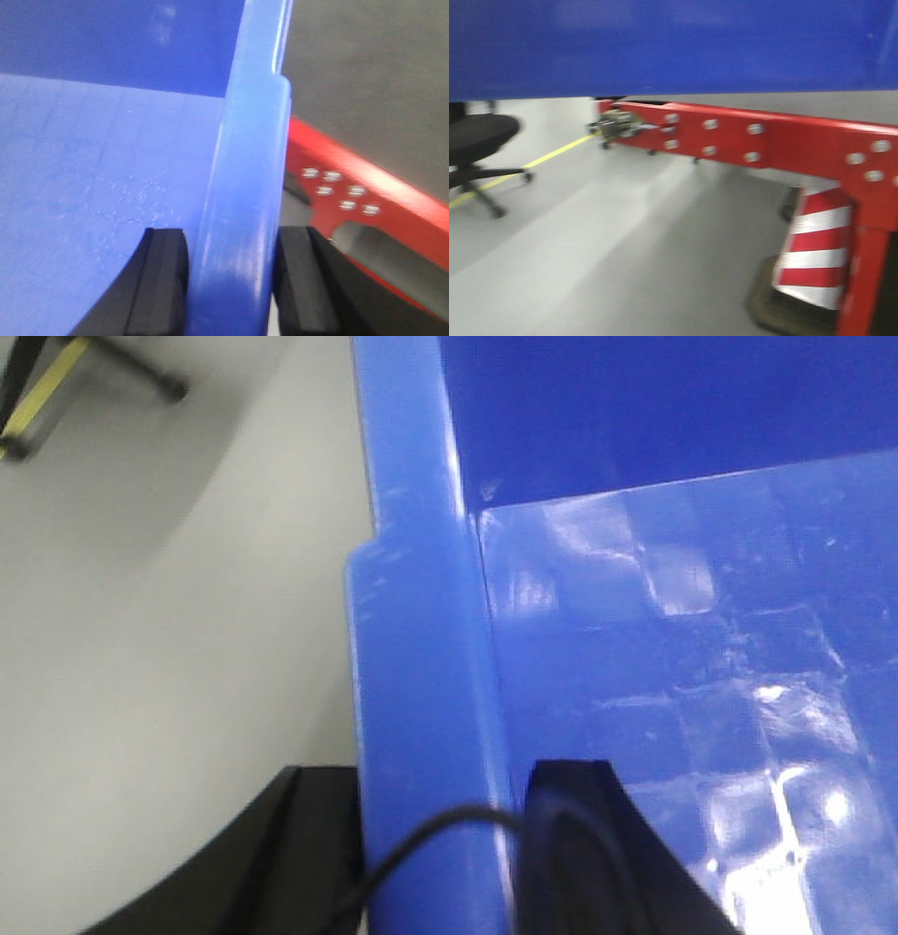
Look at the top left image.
The conveyor at pixel (371, 77) and pixel (108, 114): which is further from the camera?
I think the conveyor at pixel (371, 77).
dist pixel (108, 114) to the conveyor at pixel (371, 77)?
I'd say 47.1 centimetres.
how far is pixel (216, 284) from pixel (239, 163) in real life
Looks like 3.5 centimetres.
How far into the scene is pixel (253, 258), counting from the camera?
About 9.4 centimetres from the camera.
Pixel (147, 81) vs pixel (216, 284), which is nearer the lens?
pixel (216, 284)
